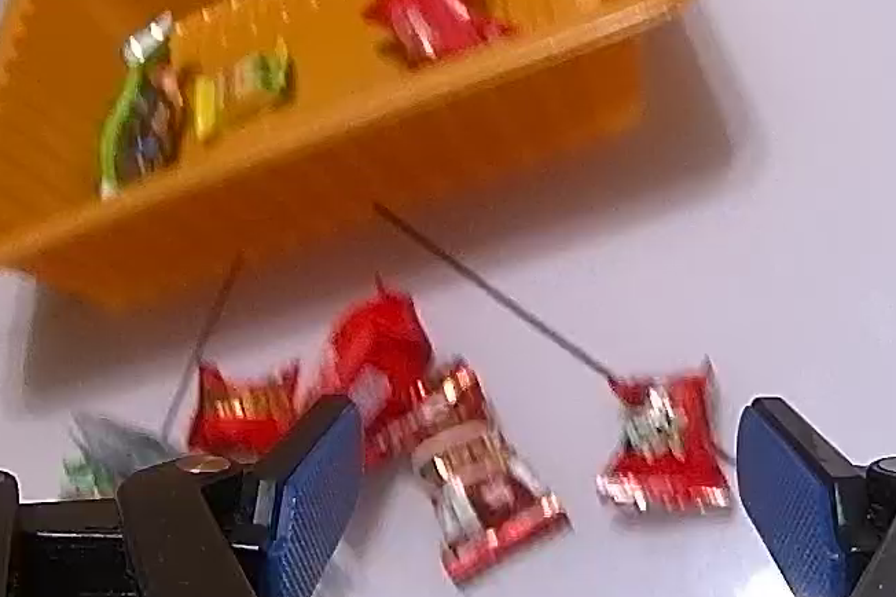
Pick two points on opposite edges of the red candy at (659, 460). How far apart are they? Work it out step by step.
Actual size ~ 3.5 cm
Edge pixels: (647, 378), (667, 513)
Size in pixels = sqrt((667 - 647)**2 + (513 - 378)**2) = 136 px
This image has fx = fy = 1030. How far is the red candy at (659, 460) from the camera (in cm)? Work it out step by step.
Distance from the camera = focal length * actual size / size in pixels = 1030 * 3.5 / 136 = 26.5 cm
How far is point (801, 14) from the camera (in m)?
0.346
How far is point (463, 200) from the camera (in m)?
0.344
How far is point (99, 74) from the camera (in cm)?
43.5
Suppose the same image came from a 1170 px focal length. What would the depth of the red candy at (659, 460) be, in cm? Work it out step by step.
Distance from the camera = focal length * actual size / size in pixels = 1170 * 3.5 / 136 = 30.1 cm
